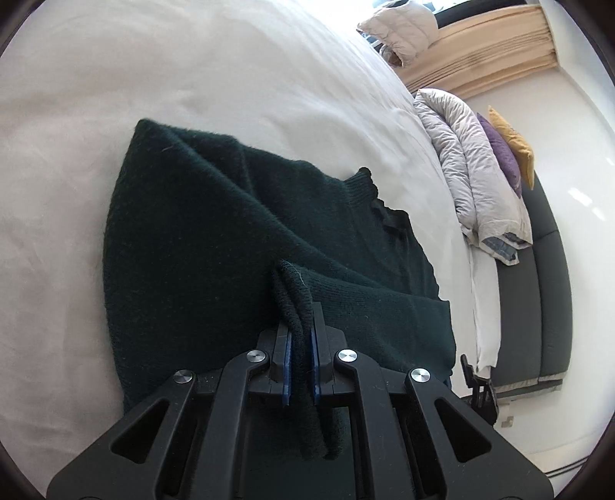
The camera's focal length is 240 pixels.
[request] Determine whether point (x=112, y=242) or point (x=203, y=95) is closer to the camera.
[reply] point (x=112, y=242)
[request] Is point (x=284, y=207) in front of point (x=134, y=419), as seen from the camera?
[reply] No.
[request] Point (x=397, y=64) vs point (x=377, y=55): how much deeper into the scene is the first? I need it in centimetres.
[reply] 57.9
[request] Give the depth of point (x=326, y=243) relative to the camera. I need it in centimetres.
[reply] 17.7
